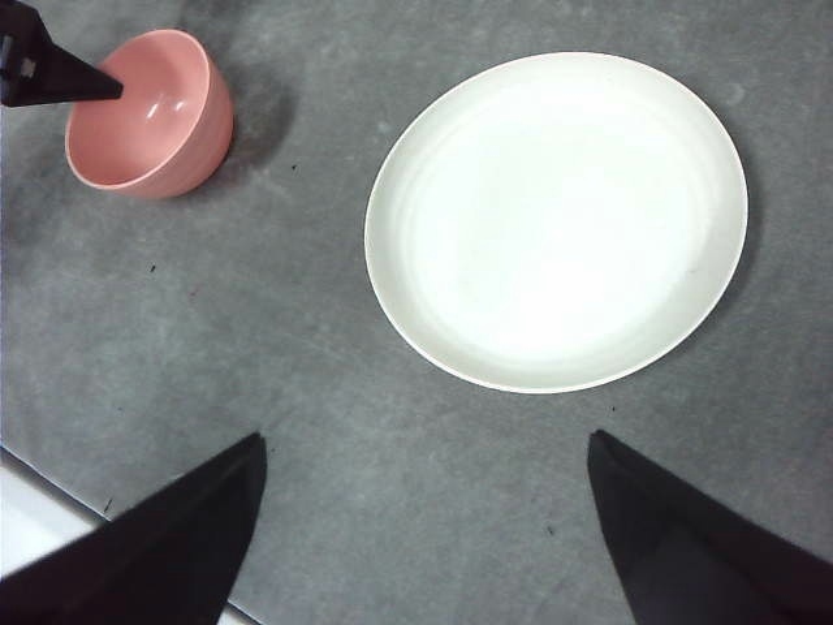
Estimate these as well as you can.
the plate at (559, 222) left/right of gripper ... right
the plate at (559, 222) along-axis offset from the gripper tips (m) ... 0.229
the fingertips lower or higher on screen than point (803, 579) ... higher
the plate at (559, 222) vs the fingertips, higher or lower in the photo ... higher
